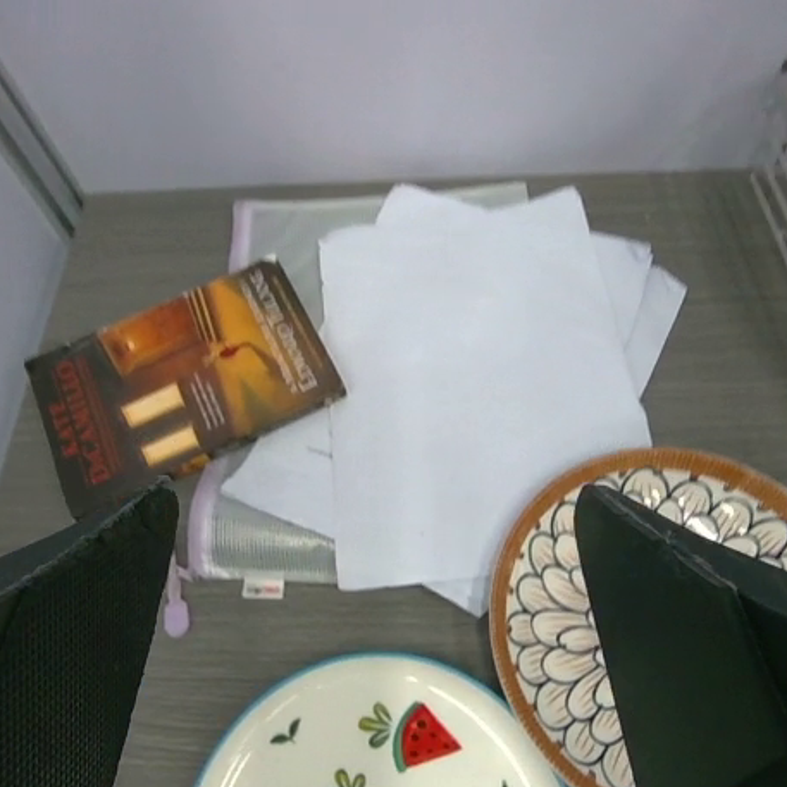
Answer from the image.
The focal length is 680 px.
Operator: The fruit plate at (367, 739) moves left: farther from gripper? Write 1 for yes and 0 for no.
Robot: 1
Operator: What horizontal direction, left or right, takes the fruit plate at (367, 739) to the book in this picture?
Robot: left
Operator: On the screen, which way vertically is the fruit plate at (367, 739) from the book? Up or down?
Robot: down
